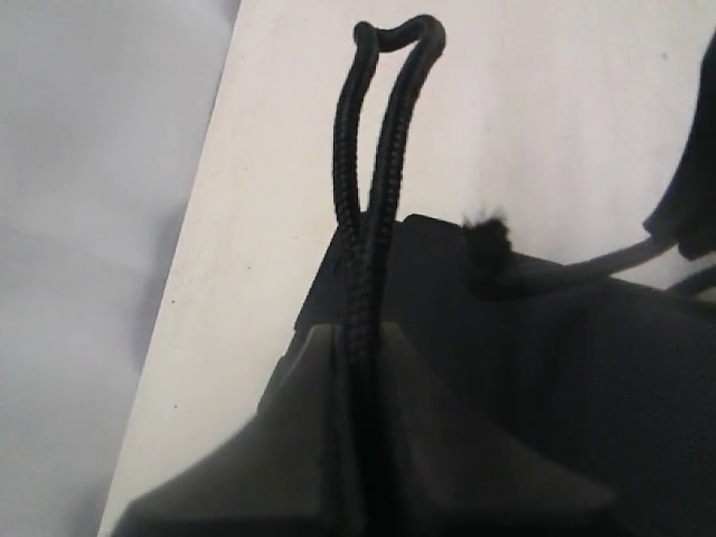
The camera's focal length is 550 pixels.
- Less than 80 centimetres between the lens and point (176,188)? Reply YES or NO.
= YES
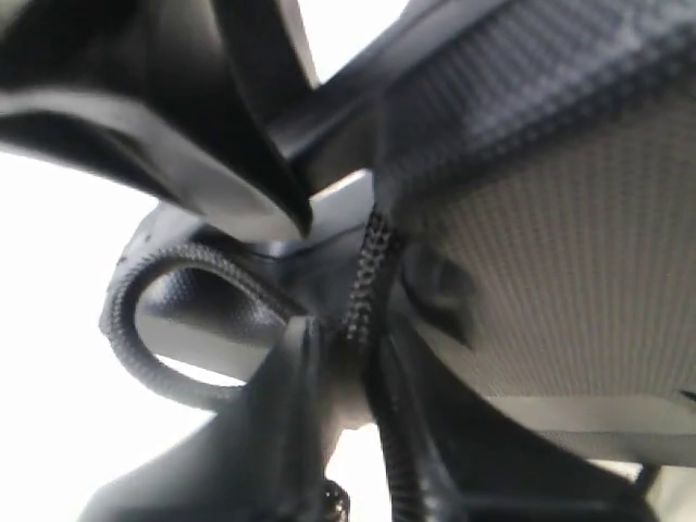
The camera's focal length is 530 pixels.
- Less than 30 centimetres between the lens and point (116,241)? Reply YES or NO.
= NO
